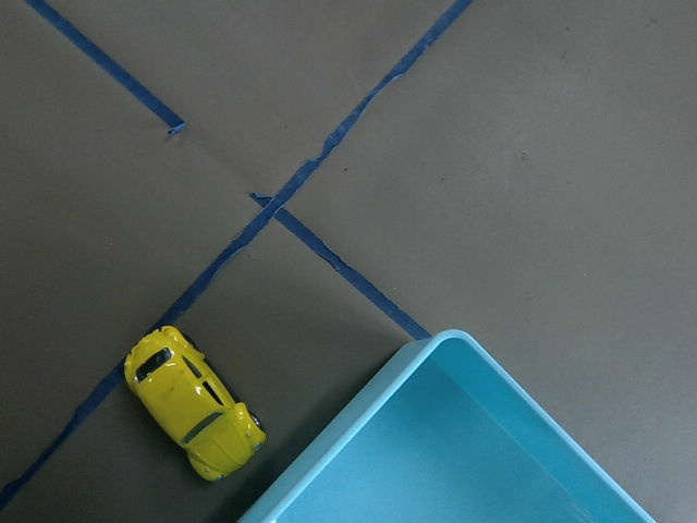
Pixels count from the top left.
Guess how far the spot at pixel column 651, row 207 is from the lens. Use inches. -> 15.7
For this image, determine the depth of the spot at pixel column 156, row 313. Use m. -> 0.357
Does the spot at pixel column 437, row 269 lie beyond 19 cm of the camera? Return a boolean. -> True
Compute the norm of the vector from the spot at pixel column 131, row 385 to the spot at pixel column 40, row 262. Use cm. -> 11.5
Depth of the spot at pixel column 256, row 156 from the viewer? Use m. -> 0.377
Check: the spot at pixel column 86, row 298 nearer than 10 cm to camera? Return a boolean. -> False
